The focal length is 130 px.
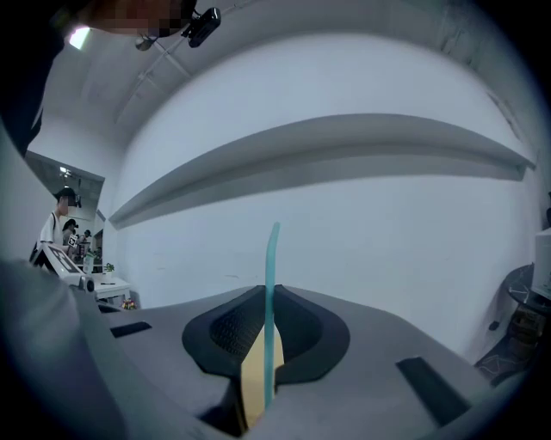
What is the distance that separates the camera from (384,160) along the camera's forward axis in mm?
393

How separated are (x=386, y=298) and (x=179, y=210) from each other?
3.516ft

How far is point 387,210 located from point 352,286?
0.952ft

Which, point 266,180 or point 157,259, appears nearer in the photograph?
point 266,180

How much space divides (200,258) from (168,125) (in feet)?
3.220

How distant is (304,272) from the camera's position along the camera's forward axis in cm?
43.1

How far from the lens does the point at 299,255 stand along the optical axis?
0.445 m

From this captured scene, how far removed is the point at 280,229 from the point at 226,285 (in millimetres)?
343

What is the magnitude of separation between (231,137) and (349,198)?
0.480 meters

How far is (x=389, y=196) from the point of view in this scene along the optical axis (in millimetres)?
376

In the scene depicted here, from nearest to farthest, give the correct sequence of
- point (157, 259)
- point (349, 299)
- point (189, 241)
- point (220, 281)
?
1. point (349, 299)
2. point (220, 281)
3. point (189, 241)
4. point (157, 259)

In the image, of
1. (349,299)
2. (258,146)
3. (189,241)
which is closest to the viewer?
(349,299)

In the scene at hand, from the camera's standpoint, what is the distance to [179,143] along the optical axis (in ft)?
1.751

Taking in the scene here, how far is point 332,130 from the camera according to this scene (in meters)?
0.375

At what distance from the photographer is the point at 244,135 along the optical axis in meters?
0.397

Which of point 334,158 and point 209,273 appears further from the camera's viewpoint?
point 209,273

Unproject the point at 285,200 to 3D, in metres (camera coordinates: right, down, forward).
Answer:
(0.038, -0.074, 0.490)

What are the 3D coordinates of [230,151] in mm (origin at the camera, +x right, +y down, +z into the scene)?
(-178, -270, 464)

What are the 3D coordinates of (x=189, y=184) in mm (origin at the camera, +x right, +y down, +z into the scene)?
(-504, -210, 673)

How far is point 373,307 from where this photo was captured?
0.338 meters

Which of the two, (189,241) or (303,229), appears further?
(189,241)

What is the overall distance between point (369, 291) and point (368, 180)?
39.3 cm

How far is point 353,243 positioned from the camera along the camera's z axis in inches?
15.62
